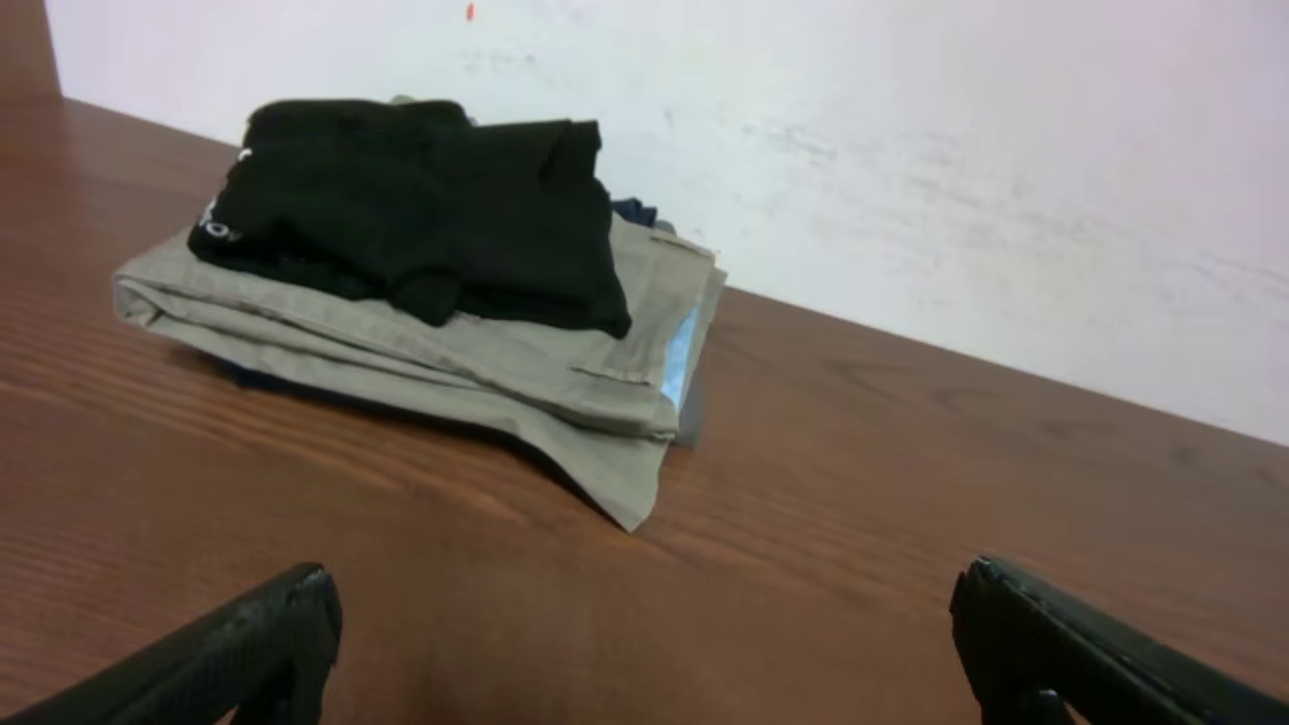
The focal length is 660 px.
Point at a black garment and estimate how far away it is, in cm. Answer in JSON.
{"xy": [391, 202], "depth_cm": 33.0}
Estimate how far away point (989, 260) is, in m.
0.58
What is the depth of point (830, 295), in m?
0.61
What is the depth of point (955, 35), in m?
0.49
